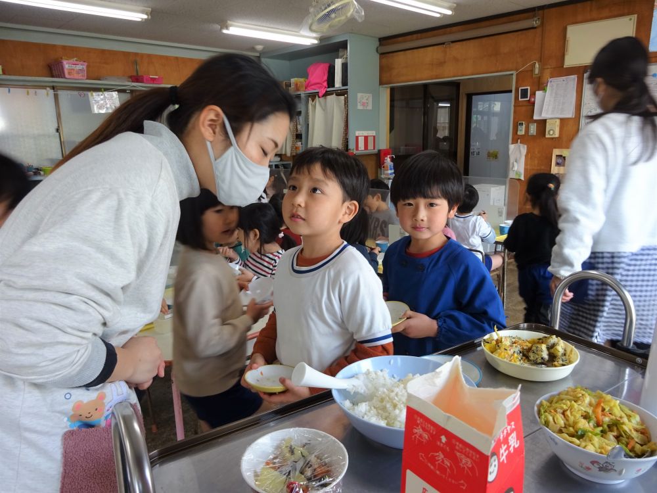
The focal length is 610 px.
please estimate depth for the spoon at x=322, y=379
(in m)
approximately 1.10 metres

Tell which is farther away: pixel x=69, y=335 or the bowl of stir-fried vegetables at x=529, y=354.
the bowl of stir-fried vegetables at x=529, y=354

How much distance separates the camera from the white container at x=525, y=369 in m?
approximately 1.23 metres

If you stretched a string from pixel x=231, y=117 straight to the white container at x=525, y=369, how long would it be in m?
approximately 0.80 metres

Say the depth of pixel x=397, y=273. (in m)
approximately 1.82 metres

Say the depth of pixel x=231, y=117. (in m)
approximately 1.27 metres

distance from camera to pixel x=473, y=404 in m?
approximately 0.86 metres

